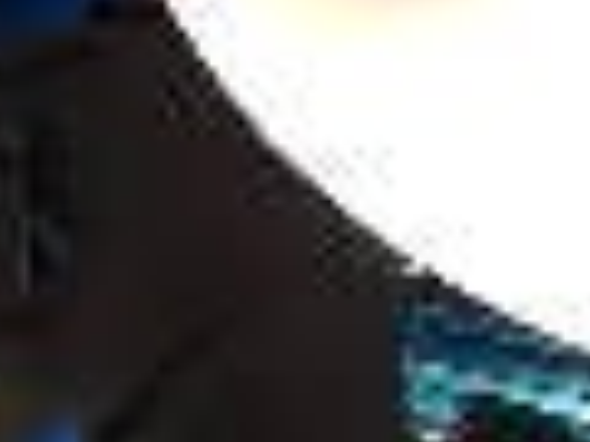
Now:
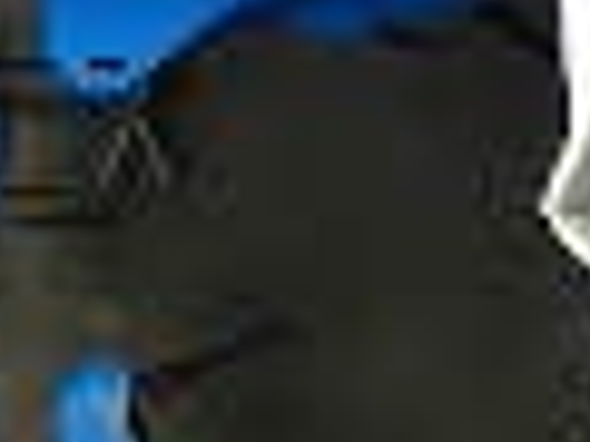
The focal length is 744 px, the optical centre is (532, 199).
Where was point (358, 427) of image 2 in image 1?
[309, 395]
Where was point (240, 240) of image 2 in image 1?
[149, 275]
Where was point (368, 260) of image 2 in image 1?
[254, 238]
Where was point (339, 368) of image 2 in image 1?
[271, 349]
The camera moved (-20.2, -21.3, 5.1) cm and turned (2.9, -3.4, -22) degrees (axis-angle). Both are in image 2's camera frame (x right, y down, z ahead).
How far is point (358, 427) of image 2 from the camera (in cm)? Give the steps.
In image 1: (309, 395)
Lens distortion: too large to triangulate
Depth by eye ≈ 185.0 cm
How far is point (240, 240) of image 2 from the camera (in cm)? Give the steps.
In image 1: (149, 275)
Lens distortion: too large to triangulate
Depth by eye ≈ 214.0 cm
